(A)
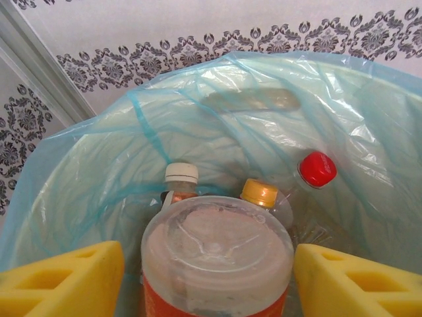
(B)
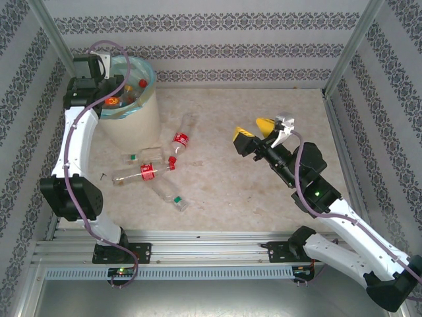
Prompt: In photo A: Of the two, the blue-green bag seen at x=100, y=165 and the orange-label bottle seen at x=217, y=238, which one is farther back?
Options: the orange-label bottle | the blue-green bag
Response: the blue-green bag

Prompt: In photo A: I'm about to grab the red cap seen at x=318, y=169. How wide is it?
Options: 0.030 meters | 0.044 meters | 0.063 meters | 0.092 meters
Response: 0.030 meters

